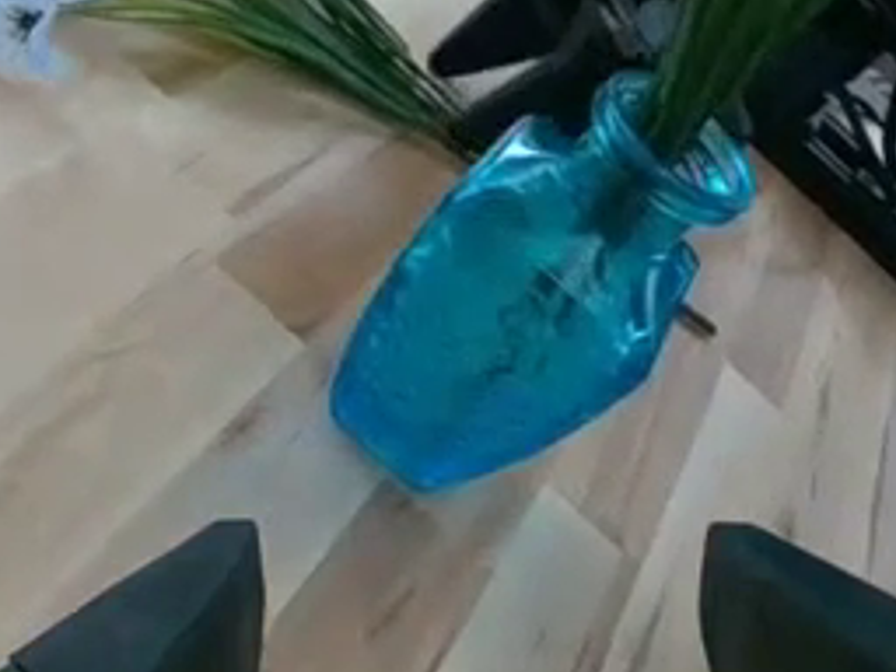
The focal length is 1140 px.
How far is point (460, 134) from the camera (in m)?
0.43
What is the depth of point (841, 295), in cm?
59.7
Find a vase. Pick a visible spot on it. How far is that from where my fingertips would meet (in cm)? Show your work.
Where the fingertips would meet: at (498, 582), depth ~ 11.0 cm
Vase: at (530, 299), depth ~ 28.4 cm
Forward = object depth - fingertip depth = 28.4 - 11.0 = 17.4 cm
Right of the fingertips ~ 2.4 cm
Down from the fingertips ~ -4.0 cm
Straight-line distance = sqrt(forward**2 + right**2 + down**2) = sqrt(17.4**2 + 2.4**2 + (-4.0)**2) = 18.0 cm
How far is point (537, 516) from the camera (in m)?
0.37
